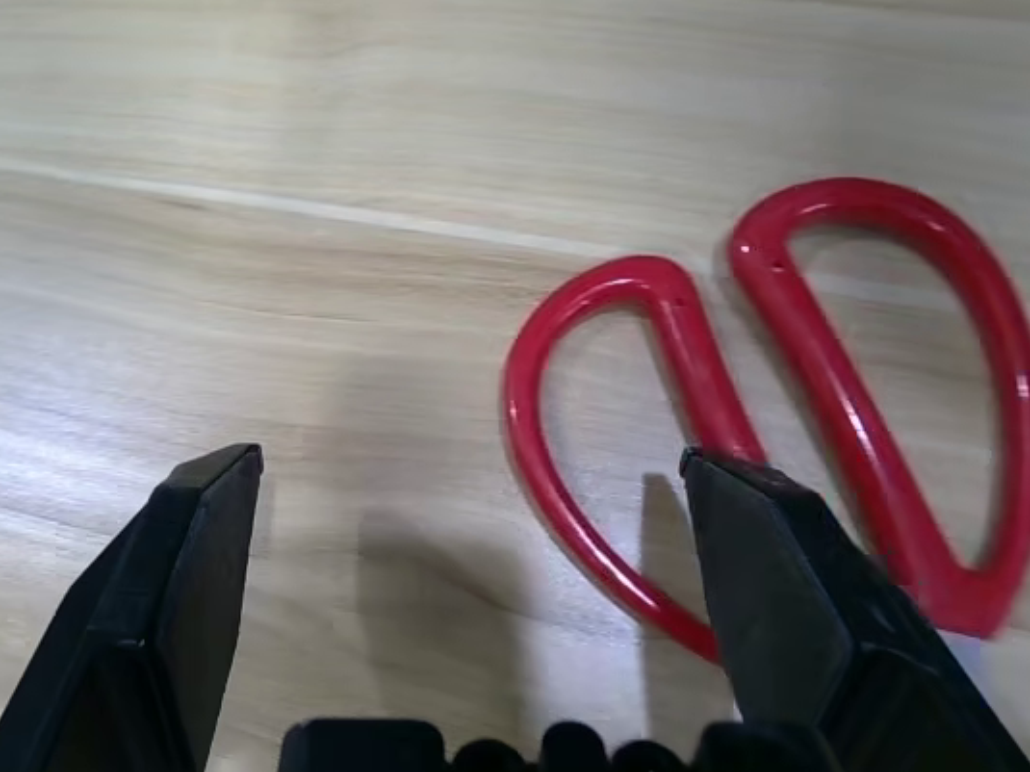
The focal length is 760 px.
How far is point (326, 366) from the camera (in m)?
0.155
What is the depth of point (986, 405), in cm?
13.6
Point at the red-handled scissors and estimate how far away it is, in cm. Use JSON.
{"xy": [961, 599], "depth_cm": 12.5}
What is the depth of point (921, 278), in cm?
14.4
